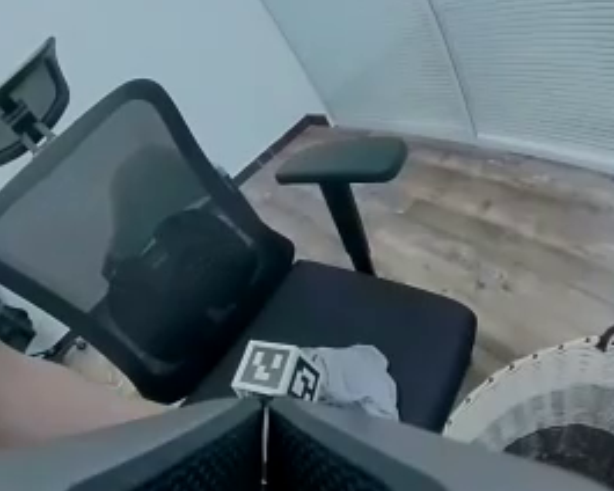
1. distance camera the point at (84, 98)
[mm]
1722 mm
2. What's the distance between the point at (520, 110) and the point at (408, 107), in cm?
59.0 cm
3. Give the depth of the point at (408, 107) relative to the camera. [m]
1.667 m
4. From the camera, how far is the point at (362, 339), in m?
0.630 m
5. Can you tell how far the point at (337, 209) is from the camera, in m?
0.617 m
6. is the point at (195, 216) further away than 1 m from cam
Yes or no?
no
